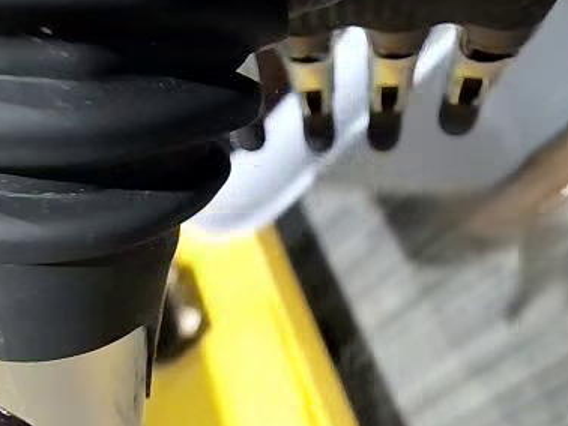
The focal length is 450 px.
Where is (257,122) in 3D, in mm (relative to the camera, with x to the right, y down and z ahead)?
(-9, -33, 162)

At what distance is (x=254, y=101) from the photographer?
0.068 metres

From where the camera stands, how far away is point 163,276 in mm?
81

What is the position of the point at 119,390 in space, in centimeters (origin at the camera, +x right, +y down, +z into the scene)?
(-2.9, 3.2, 8.4)

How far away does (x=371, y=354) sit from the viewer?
0.704m

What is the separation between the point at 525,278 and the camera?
0.570 metres

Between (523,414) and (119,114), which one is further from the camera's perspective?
(523,414)

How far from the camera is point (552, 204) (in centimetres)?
55.9

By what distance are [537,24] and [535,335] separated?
56.1 cm

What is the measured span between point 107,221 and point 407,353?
0.670m

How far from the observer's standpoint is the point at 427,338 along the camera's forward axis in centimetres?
64.8

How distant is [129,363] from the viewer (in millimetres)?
83

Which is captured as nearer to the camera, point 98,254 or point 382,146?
point 98,254

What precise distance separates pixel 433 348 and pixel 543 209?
244 millimetres

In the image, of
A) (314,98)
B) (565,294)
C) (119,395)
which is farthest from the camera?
(565,294)

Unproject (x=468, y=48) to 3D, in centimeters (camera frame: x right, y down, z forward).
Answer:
(4.8, -4.3, 11.5)

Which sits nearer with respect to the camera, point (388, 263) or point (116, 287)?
point (116, 287)

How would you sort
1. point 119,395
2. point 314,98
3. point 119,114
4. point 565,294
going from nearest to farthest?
point 119,114
point 119,395
point 314,98
point 565,294

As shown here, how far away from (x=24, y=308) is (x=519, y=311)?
2.035ft

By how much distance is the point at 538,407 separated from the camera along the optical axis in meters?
0.549

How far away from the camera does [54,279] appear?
66 mm

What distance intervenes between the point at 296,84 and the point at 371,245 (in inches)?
23.24

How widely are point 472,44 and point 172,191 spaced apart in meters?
0.087
